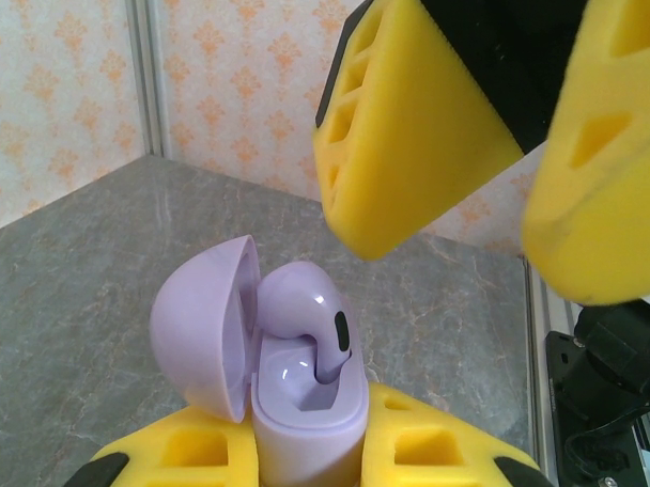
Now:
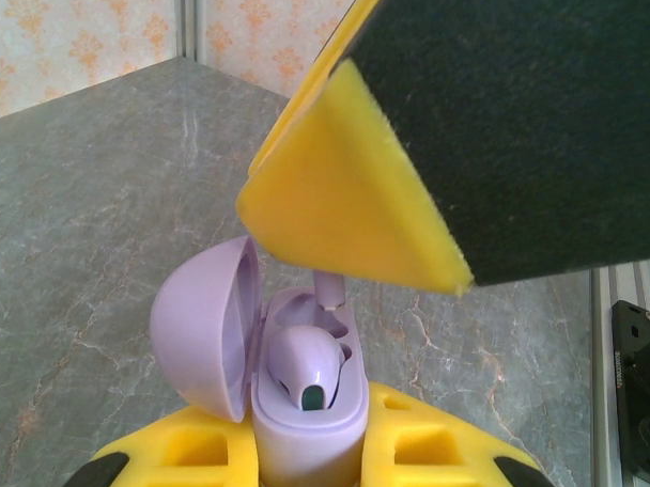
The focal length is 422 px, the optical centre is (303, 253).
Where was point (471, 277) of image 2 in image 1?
moved
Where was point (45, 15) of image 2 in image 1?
[26, 141]
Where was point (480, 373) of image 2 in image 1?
hidden
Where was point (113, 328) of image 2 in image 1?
[103, 417]
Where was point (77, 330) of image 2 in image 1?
[70, 423]
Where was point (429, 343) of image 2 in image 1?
hidden
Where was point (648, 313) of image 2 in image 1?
[575, 339]
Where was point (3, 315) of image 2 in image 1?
[3, 418]
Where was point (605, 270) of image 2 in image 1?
[539, 303]
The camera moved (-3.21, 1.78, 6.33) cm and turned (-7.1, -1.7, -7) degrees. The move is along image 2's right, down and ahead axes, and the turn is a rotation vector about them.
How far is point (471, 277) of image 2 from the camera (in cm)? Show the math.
In image 1: it moved, so can't triangulate
Depth ~ 5.8 cm
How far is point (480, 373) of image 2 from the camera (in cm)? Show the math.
In image 1: hidden, so can't triangulate
Depth ~ 35.9 cm
